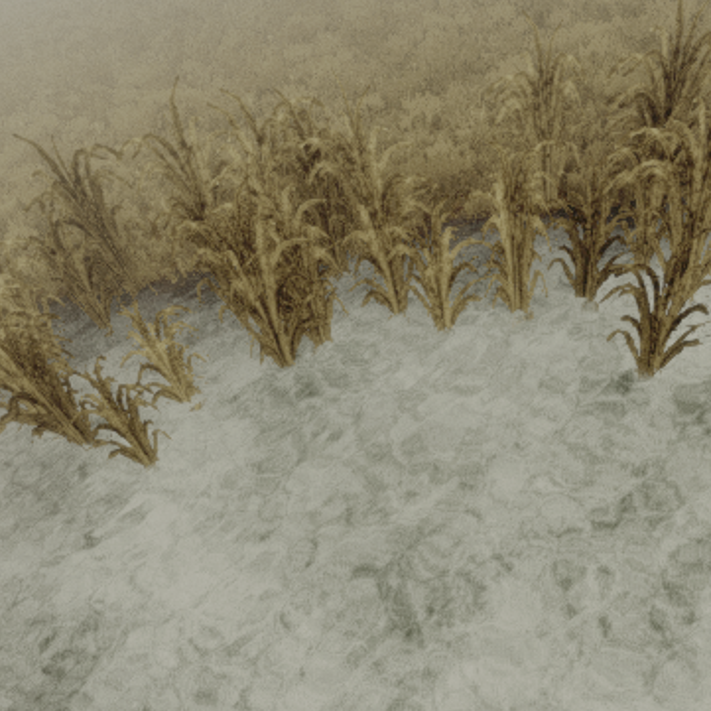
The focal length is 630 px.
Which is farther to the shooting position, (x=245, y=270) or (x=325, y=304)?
(x=325, y=304)

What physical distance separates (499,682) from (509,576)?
70cm

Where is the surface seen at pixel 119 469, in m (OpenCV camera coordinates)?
(-2.14, 1.05, 5.63)

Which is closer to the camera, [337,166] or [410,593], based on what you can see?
[410,593]

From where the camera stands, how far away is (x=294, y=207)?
6692mm

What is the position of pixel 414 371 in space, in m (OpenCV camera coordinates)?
(0.54, 0.16, 5.79)

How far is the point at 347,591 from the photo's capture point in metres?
4.34

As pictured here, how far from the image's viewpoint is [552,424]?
16.6ft

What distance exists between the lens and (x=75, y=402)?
19.4 ft

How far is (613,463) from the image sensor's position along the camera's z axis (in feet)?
15.3

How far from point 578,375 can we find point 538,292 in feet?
3.82

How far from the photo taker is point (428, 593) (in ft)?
13.8

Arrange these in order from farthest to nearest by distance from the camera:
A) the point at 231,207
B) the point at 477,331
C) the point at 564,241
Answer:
the point at 564,241
the point at 477,331
the point at 231,207

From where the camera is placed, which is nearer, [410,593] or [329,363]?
[410,593]

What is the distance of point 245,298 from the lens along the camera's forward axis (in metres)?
5.52

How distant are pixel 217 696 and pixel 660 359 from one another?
4030 mm

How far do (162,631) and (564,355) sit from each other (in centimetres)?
392

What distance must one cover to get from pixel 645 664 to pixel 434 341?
322 centimetres

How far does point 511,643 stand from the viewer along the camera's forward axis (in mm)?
3875

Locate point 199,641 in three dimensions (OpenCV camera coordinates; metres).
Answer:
(-1.08, 2.00, 4.26)

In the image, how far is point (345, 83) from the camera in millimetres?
10005

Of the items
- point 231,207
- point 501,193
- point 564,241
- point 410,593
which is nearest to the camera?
point 410,593

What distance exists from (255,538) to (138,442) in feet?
4.36
